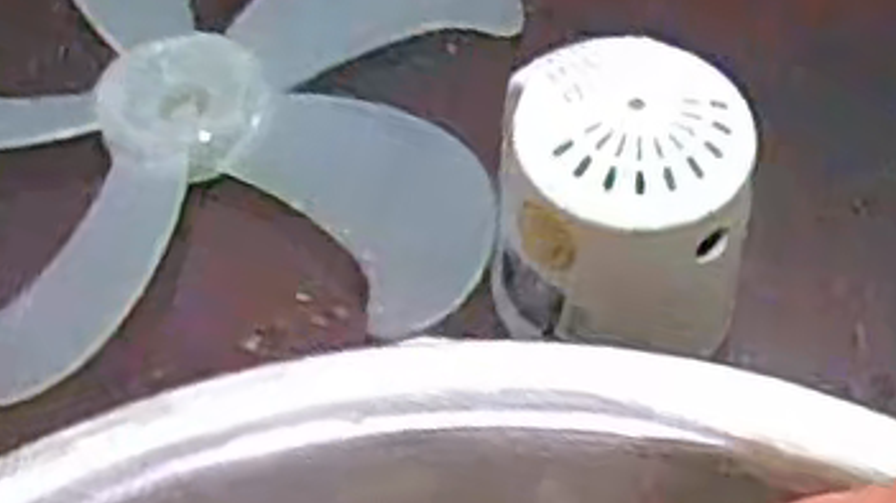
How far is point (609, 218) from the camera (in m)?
0.62
